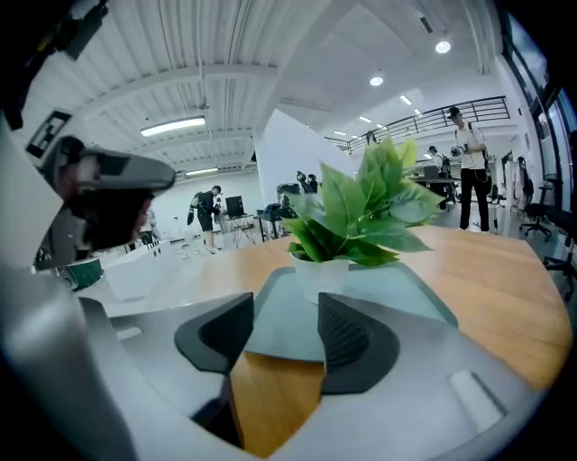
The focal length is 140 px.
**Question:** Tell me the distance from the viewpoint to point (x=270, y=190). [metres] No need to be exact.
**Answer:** Somewhere near 3.18 metres.

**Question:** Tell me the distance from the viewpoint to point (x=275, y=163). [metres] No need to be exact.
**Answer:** Somewhere near 3.25 metres.

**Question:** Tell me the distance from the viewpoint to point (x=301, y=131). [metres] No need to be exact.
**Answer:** Somewhere near 3.73 metres.

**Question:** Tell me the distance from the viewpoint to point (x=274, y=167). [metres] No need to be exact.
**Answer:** Somewhere near 3.23 metres.

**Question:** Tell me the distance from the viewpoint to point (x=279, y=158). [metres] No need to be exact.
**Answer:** Somewhere near 3.30 metres.

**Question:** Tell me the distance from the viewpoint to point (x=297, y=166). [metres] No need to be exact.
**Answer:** Somewhere near 3.61 metres.

